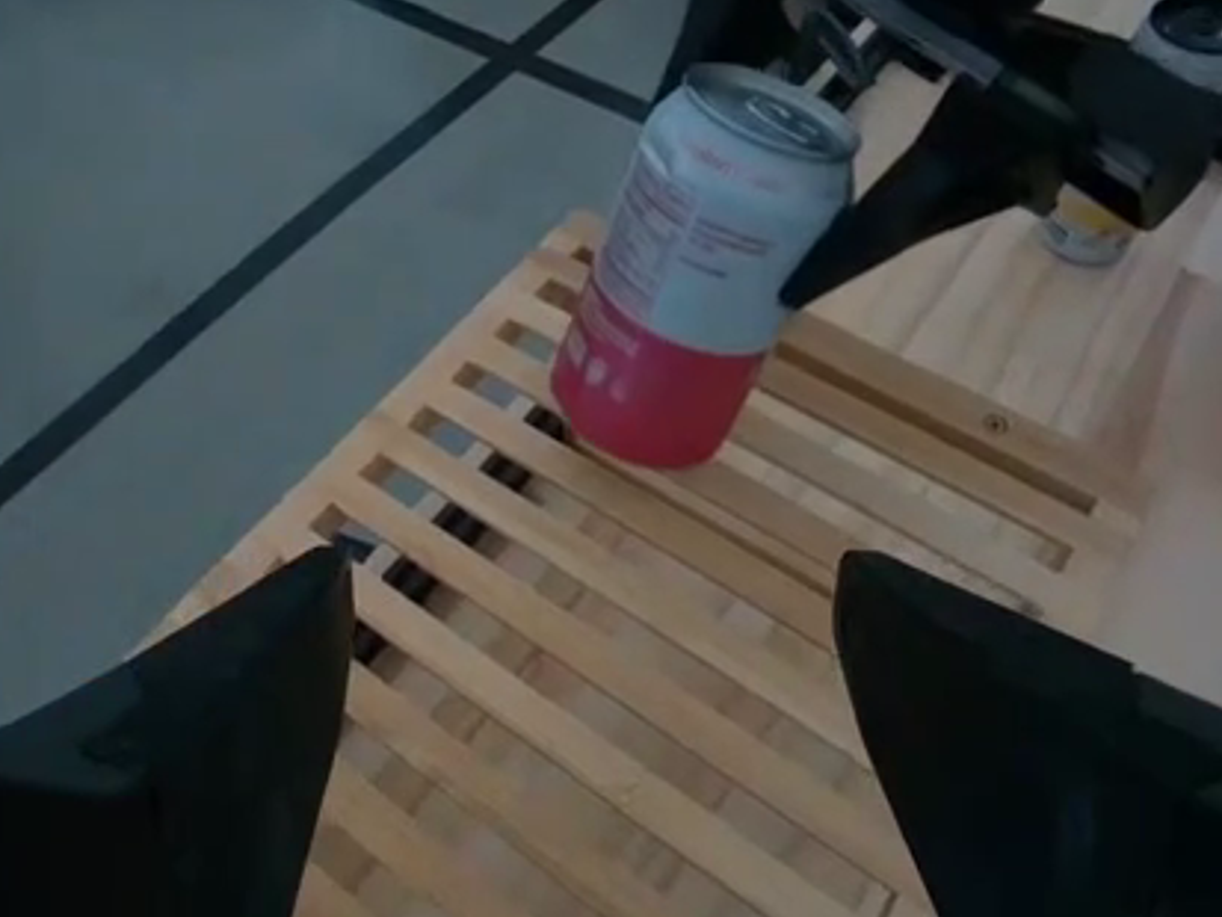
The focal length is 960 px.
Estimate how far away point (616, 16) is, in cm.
227.4
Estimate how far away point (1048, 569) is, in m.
0.32
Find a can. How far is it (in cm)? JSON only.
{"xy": [702, 270], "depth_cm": 27.7}
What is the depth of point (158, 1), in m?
2.40
